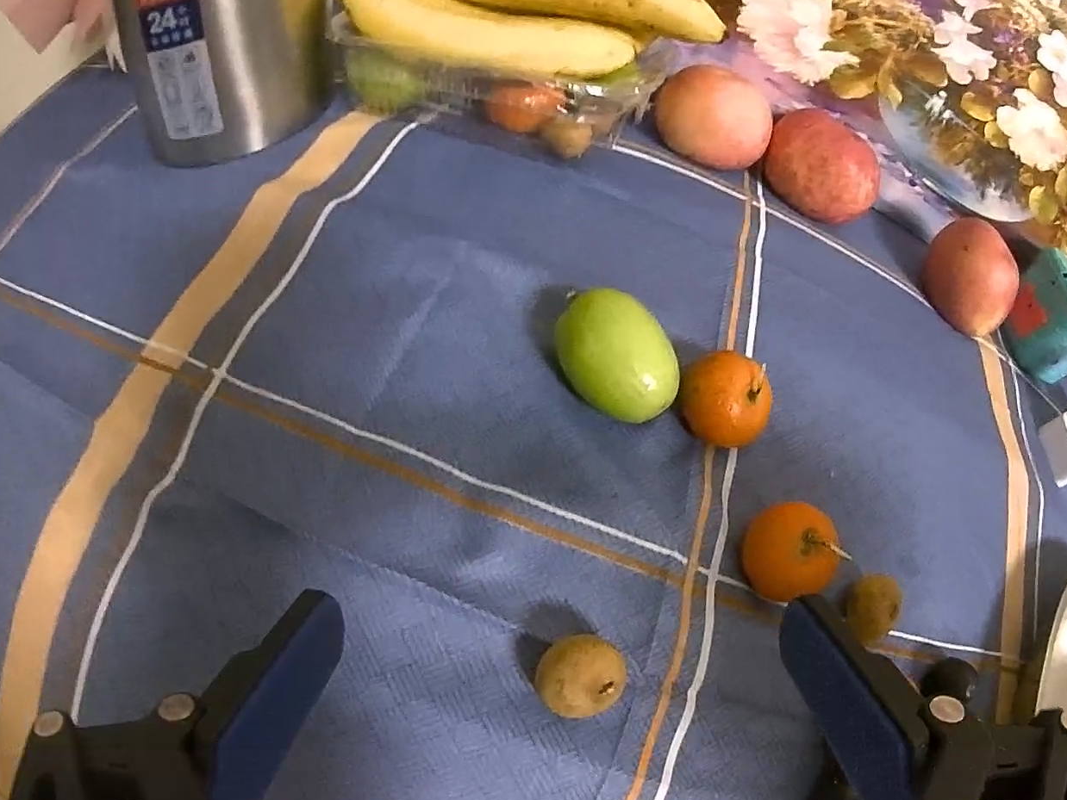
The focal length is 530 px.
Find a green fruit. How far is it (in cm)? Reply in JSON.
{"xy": [618, 360], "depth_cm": 17.7}
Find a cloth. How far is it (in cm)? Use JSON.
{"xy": [172, 399], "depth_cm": 16.5}
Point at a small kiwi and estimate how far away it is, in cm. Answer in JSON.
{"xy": [580, 675], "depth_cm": 14.0}
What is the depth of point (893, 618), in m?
0.169
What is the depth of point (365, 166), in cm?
23.3
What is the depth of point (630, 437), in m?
0.197
